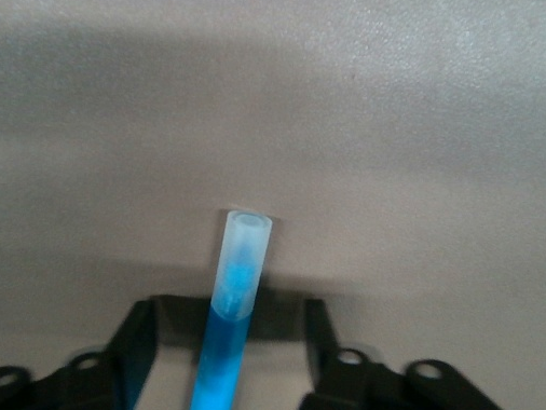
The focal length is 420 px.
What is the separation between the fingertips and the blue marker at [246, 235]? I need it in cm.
4.3 centimetres
